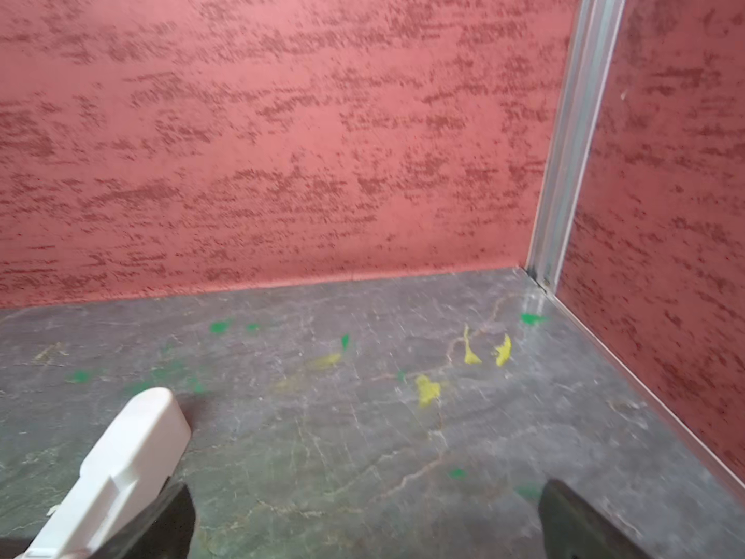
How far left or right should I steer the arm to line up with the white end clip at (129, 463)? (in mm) Left: 150 mm
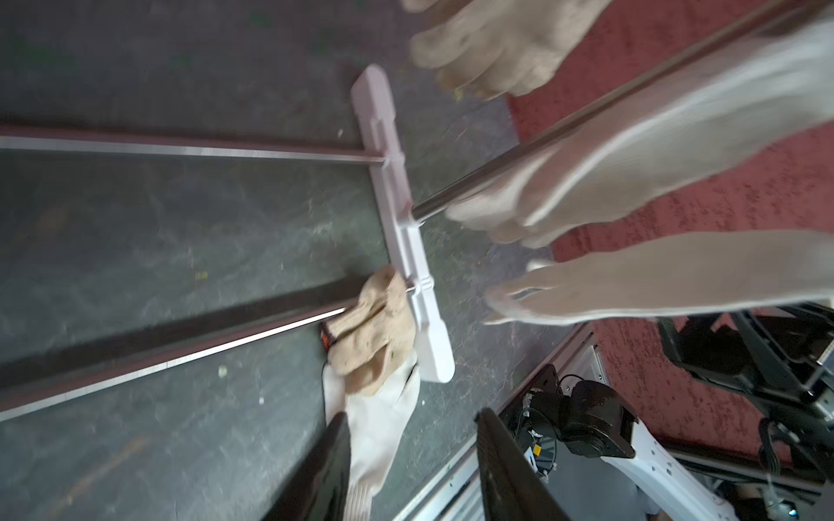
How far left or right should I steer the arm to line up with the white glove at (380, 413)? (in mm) Left: 38 mm
